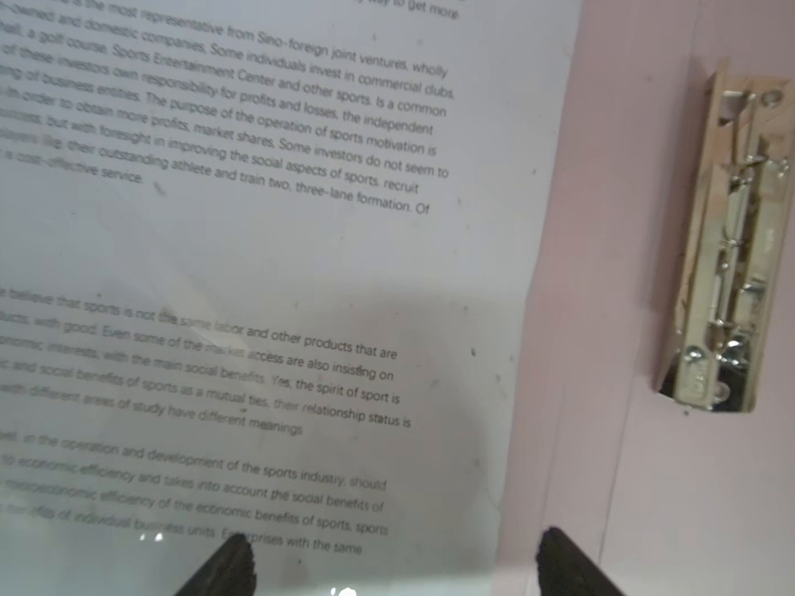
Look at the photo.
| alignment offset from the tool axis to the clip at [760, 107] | 11.0 centimetres to the right, then 9.4 centimetres up. |
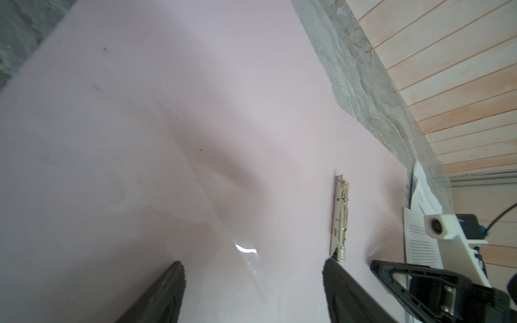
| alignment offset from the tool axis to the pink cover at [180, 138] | 5.2 centimetres to the left, then 4.5 centimetres up. |
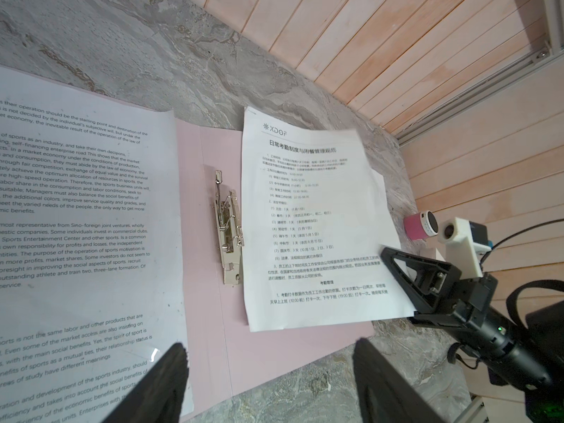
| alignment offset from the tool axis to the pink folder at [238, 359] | 3.3 centimetres to the left, then 16.0 centimetres down. |
